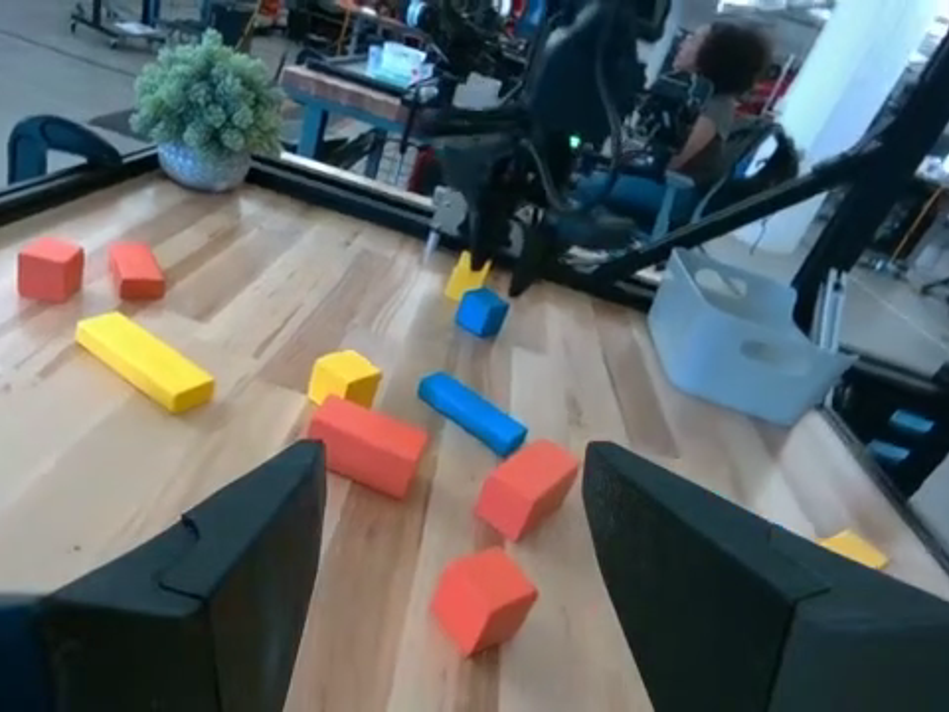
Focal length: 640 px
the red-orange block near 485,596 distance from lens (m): 0.269
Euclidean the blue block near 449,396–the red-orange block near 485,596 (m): 0.182
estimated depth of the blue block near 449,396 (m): 0.434
